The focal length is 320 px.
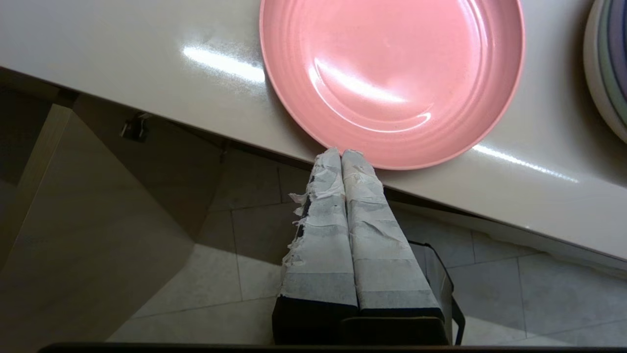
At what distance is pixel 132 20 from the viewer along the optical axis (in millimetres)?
234

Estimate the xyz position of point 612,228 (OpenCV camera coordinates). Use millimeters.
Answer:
(274, 42, 287)

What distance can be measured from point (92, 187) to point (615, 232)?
0.520 m

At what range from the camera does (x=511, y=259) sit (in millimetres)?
1304

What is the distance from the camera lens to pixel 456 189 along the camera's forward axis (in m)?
0.265

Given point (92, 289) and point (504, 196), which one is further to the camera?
point (92, 289)

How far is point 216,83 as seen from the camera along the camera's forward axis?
0.793 feet

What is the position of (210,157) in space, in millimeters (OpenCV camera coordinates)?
(-276, -68, 858)

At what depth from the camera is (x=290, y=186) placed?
1.204 metres

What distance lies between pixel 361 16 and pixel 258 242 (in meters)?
1.014

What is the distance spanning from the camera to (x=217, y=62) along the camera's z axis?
0.793 feet

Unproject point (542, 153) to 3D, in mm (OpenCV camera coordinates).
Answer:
(203, -25, 277)

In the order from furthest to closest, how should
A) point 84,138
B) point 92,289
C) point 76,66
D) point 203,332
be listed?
point 203,332, point 92,289, point 84,138, point 76,66

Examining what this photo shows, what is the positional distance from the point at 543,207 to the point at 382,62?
19.1 cm

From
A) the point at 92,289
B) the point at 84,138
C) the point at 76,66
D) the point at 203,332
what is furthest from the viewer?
the point at 203,332

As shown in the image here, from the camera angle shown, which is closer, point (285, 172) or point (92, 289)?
point (92, 289)

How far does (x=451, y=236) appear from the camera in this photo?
4.135 ft

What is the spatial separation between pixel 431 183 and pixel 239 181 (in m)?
0.979

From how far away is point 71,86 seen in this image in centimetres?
22.9

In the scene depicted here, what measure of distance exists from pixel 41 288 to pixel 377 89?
1.283 feet

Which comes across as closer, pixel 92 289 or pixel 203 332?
pixel 92 289

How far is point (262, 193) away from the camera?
118.6 cm
